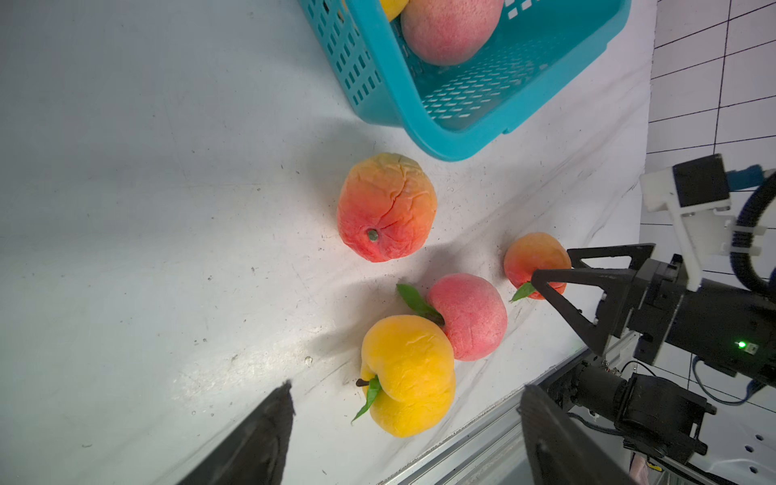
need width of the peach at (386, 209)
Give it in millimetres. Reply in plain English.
The breadth of the peach at (386, 209) is about 61 millimetres.
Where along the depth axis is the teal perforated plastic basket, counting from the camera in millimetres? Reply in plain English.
The camera is separated from the teal perforated plastic basket by 176 millimetres.
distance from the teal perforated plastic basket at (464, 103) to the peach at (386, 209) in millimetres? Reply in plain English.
From the teal perforated plastic basket at (464, 103) to the peach at (386, 209) it is 83 millimetres.
